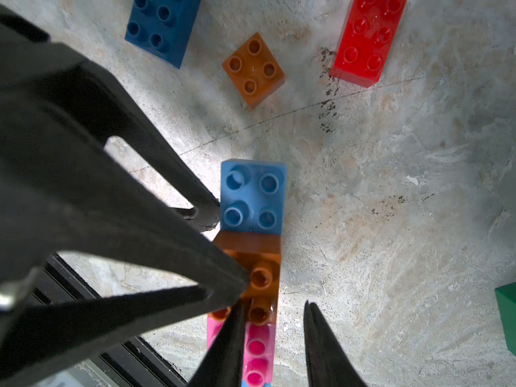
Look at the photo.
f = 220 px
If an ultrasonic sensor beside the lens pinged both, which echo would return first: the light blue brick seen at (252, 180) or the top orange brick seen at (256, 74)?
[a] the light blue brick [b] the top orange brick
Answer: [a] the light blue brick
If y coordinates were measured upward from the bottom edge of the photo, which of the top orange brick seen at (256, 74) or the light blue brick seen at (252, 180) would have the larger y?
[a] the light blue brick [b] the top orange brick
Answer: [b] the top orange brick
